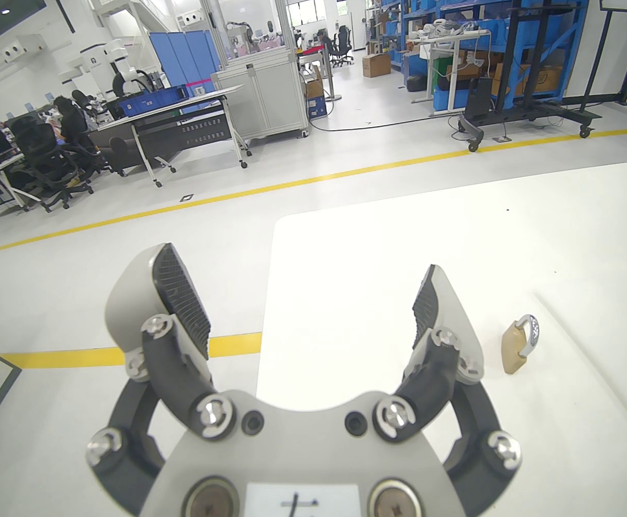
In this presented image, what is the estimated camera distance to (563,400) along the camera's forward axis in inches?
8.66

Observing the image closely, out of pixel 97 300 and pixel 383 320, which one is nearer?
pixel 383 320

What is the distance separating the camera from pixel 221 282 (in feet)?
4.81

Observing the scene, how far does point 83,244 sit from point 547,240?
303.8 centimetres

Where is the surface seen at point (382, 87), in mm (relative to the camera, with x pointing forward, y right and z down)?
(4120, 1195, -2957)

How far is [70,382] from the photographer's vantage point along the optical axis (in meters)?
1.16

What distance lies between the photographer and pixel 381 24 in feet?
17.85

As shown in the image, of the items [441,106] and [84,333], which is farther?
[441,106]

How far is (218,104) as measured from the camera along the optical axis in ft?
8.44

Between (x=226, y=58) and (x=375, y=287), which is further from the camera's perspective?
(x=226, y=58)

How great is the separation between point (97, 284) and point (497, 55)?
14.002 ft

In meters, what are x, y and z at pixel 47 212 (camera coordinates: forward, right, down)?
(2.948, -3.529, -0.612)

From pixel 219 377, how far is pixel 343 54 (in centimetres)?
761.8

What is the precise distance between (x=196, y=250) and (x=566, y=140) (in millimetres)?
3089

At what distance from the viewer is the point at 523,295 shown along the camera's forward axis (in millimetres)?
302

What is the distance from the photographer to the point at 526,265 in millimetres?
330

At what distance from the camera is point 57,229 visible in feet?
8.17

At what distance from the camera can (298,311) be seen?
1.124ft

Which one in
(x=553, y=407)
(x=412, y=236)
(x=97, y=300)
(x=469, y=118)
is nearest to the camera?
(x=553, y=407)

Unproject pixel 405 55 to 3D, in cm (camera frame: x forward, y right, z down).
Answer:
(392.4, 154.0, -340.3)

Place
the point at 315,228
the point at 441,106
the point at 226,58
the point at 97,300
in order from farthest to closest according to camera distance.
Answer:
the point at 441,106
the point at 226,58
the point at 97,300
the point at 315,228

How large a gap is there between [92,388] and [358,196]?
1961 mm

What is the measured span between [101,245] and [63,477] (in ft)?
5.81
